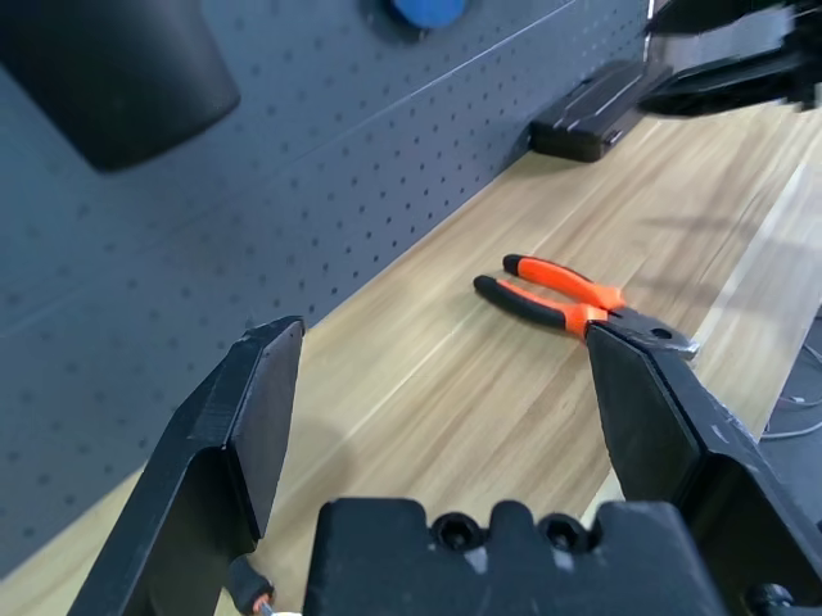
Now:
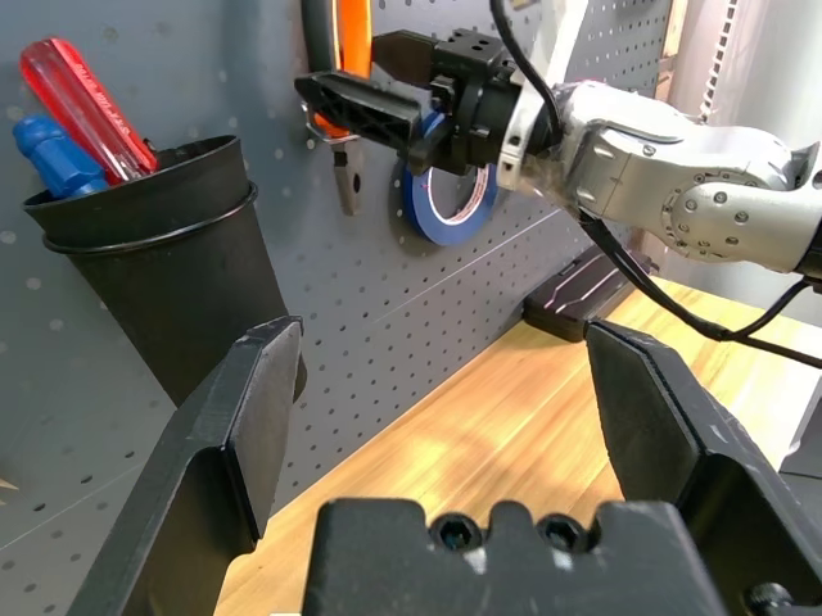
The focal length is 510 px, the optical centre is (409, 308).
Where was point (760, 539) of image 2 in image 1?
on the gripper
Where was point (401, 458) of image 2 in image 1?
[405, 295]
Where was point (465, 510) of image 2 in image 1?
[481, 333]
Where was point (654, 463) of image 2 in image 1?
on the gripper
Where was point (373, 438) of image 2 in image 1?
[372, 280]
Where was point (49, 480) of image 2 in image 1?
out of view
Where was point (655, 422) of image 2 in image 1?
on the gripper
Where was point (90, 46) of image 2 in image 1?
out of view
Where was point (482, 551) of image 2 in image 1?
on the gripper
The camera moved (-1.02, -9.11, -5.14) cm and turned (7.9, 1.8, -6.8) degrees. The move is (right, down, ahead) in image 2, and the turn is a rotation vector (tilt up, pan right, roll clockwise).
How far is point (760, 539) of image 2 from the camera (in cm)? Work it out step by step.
Match in image 1: it moves with the camera, so can't triangulate
Depth ≈ 7.0 cm
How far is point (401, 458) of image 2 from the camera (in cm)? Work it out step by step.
Match in image 1: (405, 295)
Lens distortion: small
Corrected for the turn = (405, 295) rotated by (-7.9, -1.8, 6.8) degrees = (386, 364)
Shift in y = 364 - 458 = -94 px
Pixels from centre = 364 - 308 = 56 px
Depth = (focal length × move down - pixels from centre × move ahead) / shift = (510 × (-9.11) - 56 × (-5.14)) / (-94) = (-4646.1 - (-287.84)) / (-94) = -4358.26 / (-94) = 46.4 cm
